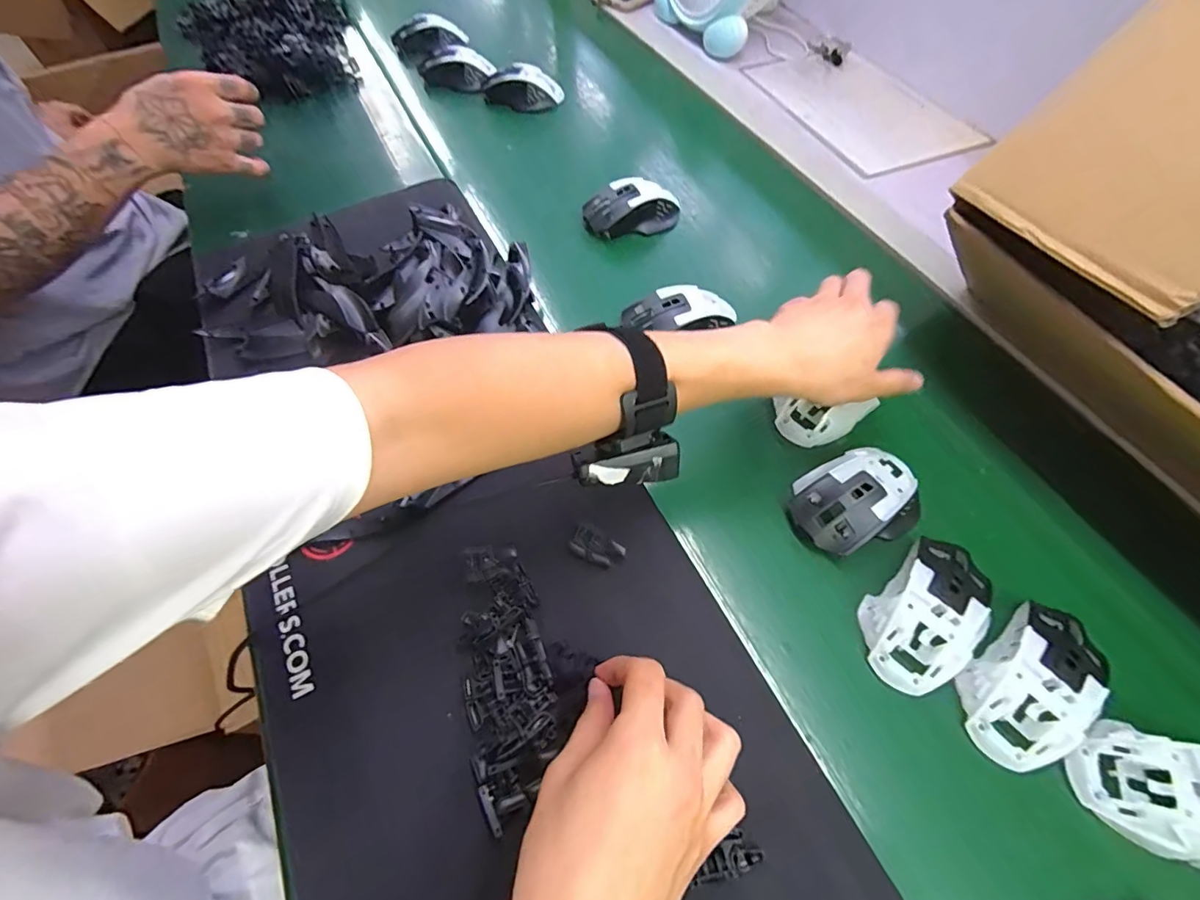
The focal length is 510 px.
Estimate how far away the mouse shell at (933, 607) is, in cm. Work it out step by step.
Edge pixels: (975, 565), (876, 674)
Actual span ≈ 10.3 cm
Apparent span = √((975 - 876)² + (674 - 565)²) = 147 px
Distance = focal length · actual span / apparent span = 510 · 10.3 / 147 = 35.7 cm
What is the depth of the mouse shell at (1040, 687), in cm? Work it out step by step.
Edge pixels: (1082, 626), (976, 747)
Actual span ≈ 10.5 cm
Apparent span = √((1082 - 976)² + (747 - 626)²) = 161 px
Distance = focal length · actual span / apparent span = 510 · 10.5 / 161 = 33.3 cm
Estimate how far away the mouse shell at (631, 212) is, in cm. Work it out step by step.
Edge pixels: (582, 211), (679, 203)
Actual span ≈ 11.3 cm
Apparent span = √((679 - 582)² + (211 - 203)²) = 97 px
Distance = focal length · actual span / apparent span = 510 · 11.3 / 97 = 59.4 cm
